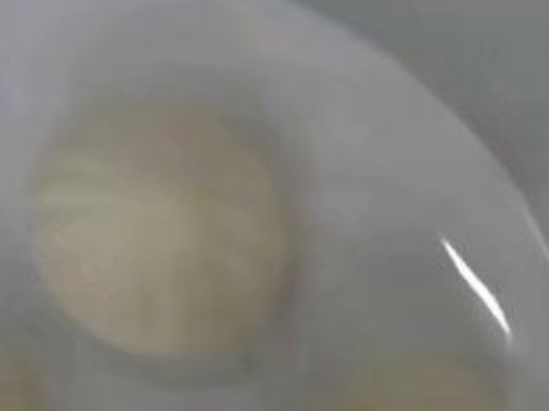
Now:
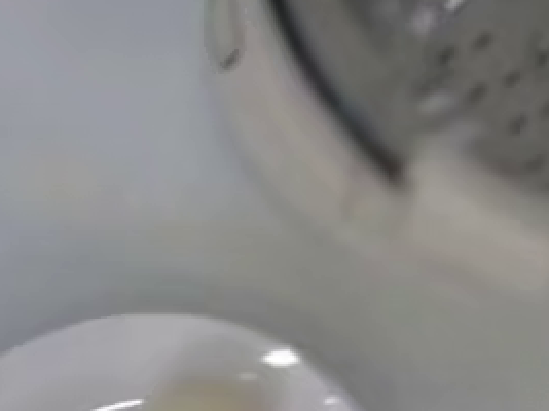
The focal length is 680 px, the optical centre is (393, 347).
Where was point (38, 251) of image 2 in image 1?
out of view
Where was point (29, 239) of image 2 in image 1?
out of view
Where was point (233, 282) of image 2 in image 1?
out of view
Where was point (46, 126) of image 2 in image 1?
out of view
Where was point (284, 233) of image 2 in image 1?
out of view
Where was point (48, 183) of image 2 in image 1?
out of view
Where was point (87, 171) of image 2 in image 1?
out of view
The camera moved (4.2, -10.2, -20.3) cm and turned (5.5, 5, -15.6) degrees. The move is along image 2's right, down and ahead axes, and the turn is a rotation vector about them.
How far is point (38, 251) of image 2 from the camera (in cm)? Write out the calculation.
Same point in image 1: out of view, so can't triangulate
Depth by eye ~ 39.3 cm
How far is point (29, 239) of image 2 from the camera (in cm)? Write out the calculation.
Same point in image 1: out of view, so can't triangulate
Depth by eye ~ 39.1 cm
